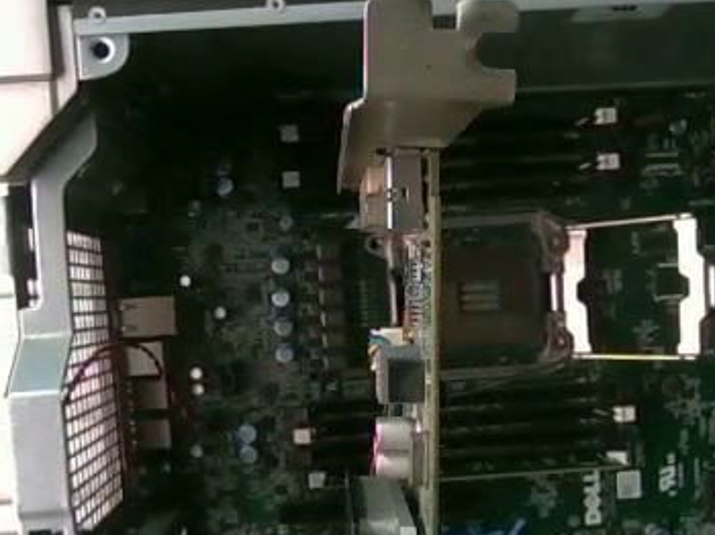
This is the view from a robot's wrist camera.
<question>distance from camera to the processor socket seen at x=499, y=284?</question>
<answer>379 mm</answer>
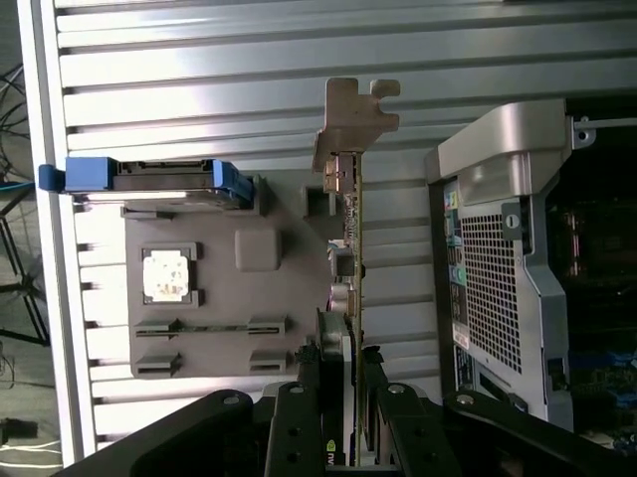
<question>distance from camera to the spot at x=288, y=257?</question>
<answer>397 mm</answer>
